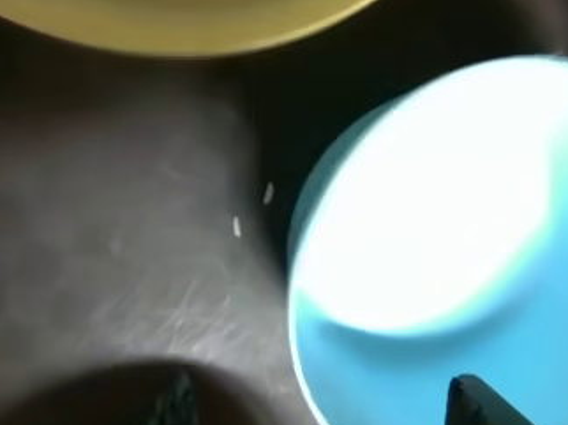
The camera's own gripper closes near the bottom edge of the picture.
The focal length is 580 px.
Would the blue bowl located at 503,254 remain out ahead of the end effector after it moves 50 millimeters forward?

Yes

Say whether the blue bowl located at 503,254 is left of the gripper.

No

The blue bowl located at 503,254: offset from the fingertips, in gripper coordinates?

Right: 68 millimeters / down: 34 millimeters / forward: 104 millimeters

